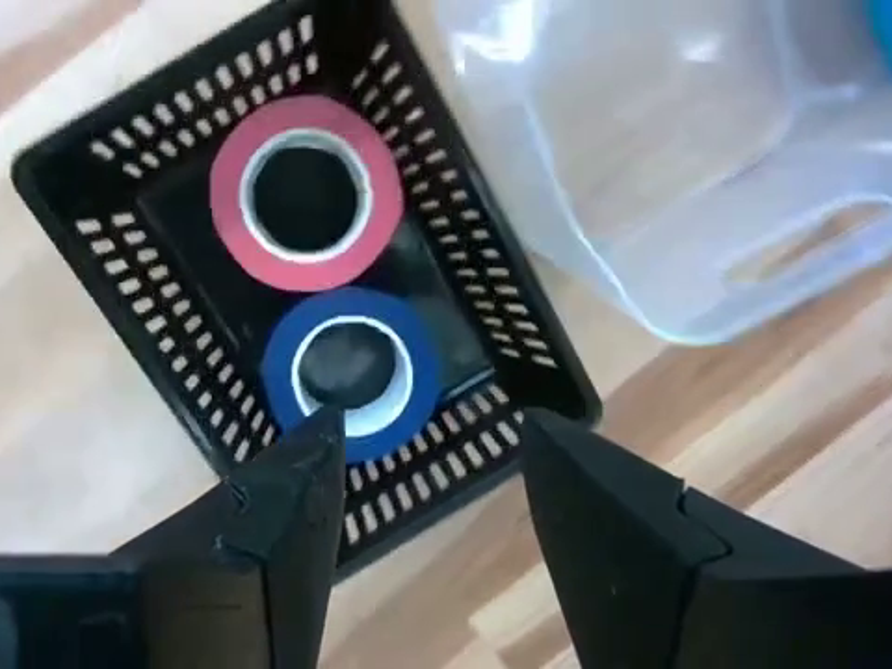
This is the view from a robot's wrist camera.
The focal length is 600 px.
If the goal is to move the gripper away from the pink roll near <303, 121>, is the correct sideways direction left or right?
right

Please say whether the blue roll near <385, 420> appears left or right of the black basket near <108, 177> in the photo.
right

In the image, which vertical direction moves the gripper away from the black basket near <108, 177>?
down

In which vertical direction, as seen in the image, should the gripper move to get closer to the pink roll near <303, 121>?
up

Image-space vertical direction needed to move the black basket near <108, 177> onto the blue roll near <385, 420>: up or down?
down

